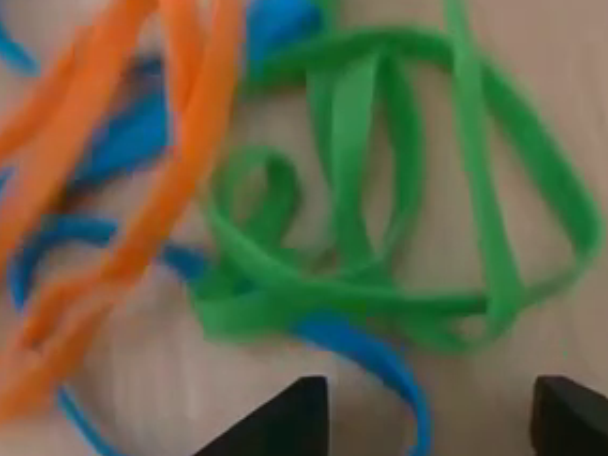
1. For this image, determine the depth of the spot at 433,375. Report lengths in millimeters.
108 mm
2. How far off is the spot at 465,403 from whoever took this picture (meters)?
0.106 m
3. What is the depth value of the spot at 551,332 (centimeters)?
10.7 cm
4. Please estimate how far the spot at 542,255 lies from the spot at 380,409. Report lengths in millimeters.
36 mm
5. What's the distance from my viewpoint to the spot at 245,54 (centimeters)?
11.6 cm
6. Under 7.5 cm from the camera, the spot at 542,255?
No
